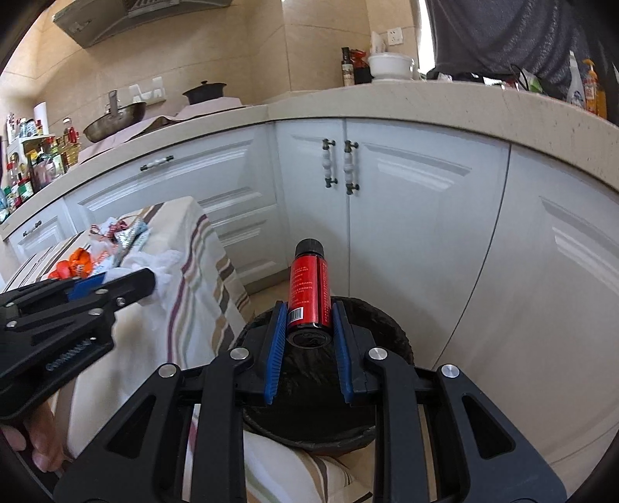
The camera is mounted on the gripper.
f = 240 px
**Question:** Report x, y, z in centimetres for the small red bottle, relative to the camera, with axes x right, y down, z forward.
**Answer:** (0.0, 2.1, 12.6)

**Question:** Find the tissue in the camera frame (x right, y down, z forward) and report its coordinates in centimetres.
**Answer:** (-18.9, 2.3, 26.9)

